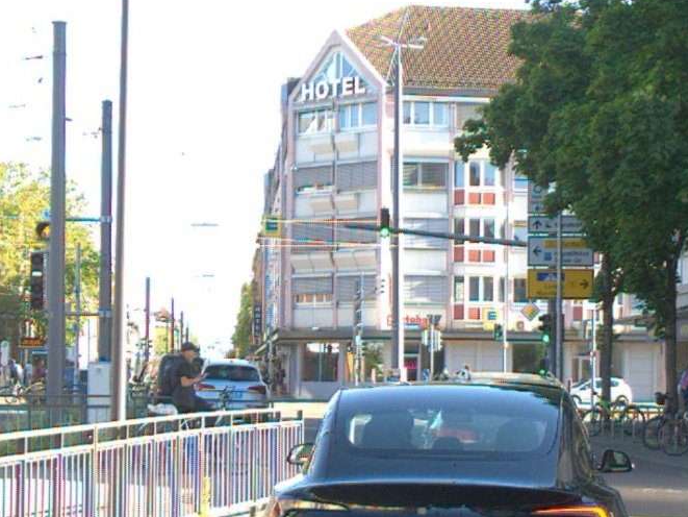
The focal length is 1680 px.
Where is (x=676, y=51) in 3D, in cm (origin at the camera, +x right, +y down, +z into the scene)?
(580, -343, 2966)

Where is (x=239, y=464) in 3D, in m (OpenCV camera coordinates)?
(-0.94, 1.78, 15.18)

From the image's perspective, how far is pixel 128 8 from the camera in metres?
13.0

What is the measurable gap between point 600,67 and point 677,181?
510 cm

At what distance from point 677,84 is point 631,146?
1586mm

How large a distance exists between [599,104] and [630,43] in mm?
2102

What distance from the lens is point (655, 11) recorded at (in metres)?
29.3

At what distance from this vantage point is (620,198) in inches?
1155

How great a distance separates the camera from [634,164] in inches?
1117

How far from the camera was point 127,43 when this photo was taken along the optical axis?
12948 mm

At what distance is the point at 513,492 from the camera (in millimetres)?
7191

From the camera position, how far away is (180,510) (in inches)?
534

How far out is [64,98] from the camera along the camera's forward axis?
26138 mm

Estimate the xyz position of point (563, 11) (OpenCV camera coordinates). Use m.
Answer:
(5.76, -6.11, 44.51)

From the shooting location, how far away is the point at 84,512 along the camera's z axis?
1130 cm
